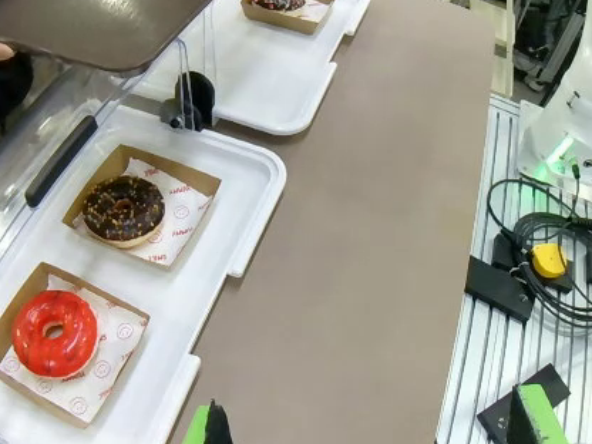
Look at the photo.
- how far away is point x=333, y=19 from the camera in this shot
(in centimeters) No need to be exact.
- ~87 centimeters
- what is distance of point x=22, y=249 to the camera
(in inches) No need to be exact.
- ~21 inches
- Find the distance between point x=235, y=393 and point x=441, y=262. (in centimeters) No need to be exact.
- ~29 centimeters
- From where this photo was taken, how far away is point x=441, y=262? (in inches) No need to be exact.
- ~24 inches
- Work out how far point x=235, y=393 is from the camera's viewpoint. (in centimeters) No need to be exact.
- ~49 centimeters
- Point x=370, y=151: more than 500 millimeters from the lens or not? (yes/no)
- yes
